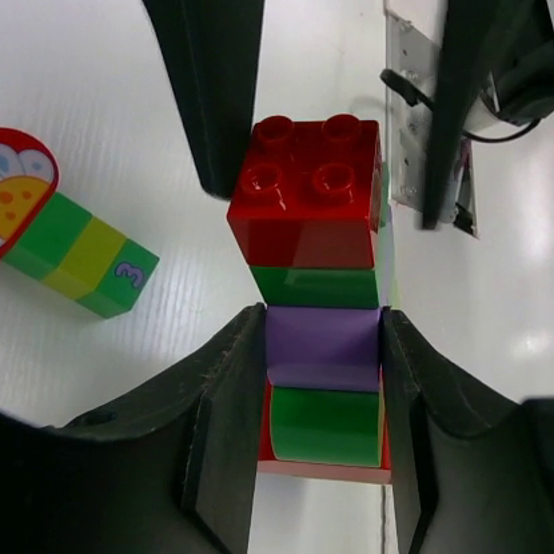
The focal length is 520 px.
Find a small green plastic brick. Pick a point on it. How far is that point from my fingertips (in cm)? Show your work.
Where the fingertips would meet: pixel (324, 321), depth ~ 14.9 cm
Small green plastic brick: pixel (47, 239), depth ~ 23.2 cm
Ahead = object depth - fingertip depth = 23.2 - 14.9 = 8.3 cm
Right of the fingertips ~ -12.8 cm
Down from the fingertips ~ -2.6 cm
Distance = sqrt(ahead**2 + right**2 + down**2) = sqrt(8.3**2 + (-12.8)**2 + (-2.6)**2) = 15.5 cm
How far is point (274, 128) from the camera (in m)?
0.126
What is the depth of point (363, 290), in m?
0.132
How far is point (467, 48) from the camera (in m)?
0.092
